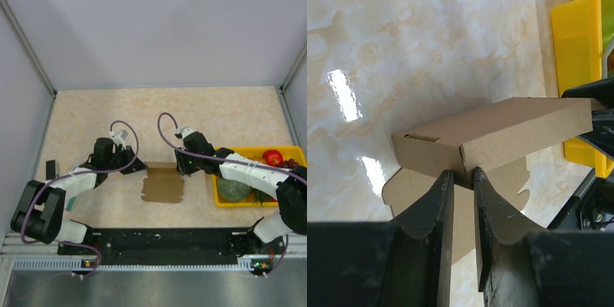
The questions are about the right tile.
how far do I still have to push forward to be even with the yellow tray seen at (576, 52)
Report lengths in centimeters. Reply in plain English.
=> The forward distance from the fingertips along the approach axis to the yellow tray seen at (576, 52) is 21.7 cm.
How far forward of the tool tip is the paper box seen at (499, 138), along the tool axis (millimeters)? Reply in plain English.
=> Measured along the approach axis, the fingertips are short of the paper box seen at (499, 138) by 18 mm.
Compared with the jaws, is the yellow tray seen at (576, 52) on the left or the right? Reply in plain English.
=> The side of the gripper that the yellow tray seen at (576, 52) is on is the right.
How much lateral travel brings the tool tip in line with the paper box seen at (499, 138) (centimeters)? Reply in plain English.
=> The left/right displacement of the paper box seen at (499, 138) relative to the tool tip is 2.0 cm right.
